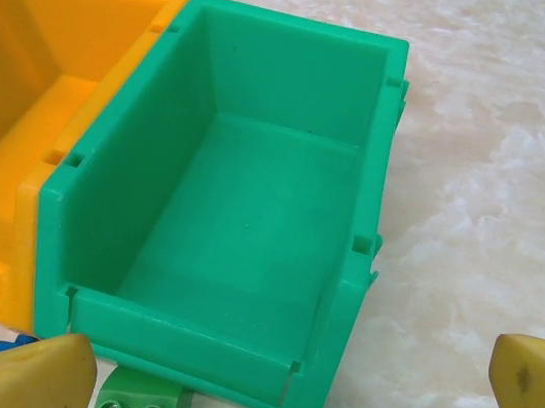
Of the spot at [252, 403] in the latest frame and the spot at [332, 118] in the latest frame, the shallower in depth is the spot at [252, 403] in the latest frame.
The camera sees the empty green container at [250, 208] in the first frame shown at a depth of 237 mm.
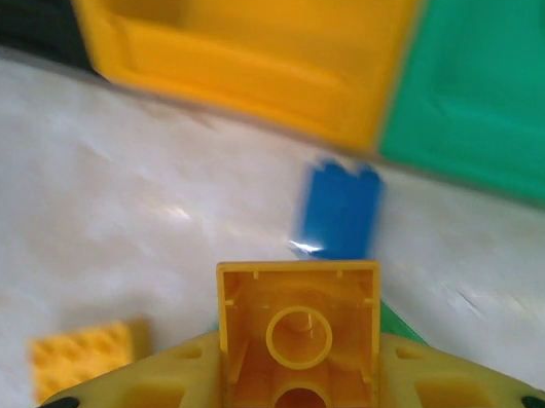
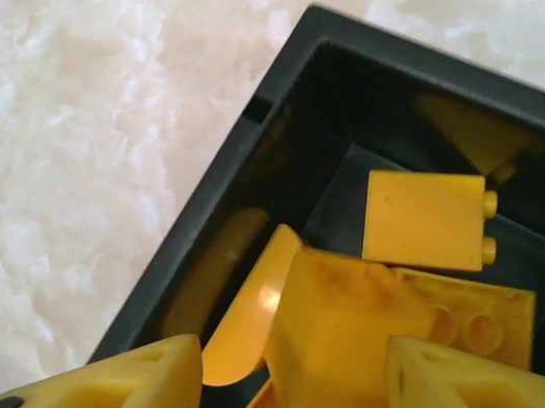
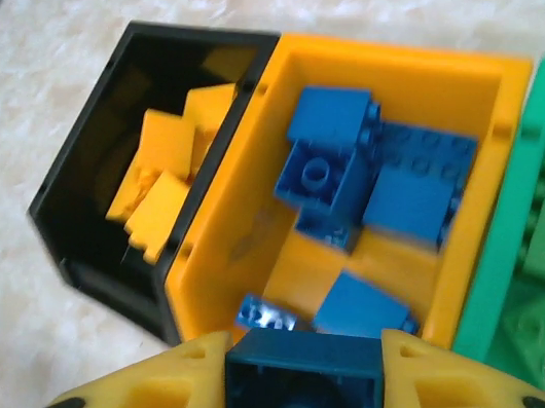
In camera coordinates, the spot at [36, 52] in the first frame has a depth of 272 mm.
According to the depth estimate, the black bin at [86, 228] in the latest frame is 278 mm from the camera.
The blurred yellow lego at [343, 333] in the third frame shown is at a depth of 115 mm.
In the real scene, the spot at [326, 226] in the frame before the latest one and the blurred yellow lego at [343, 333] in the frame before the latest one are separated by 67 mm, point to point.
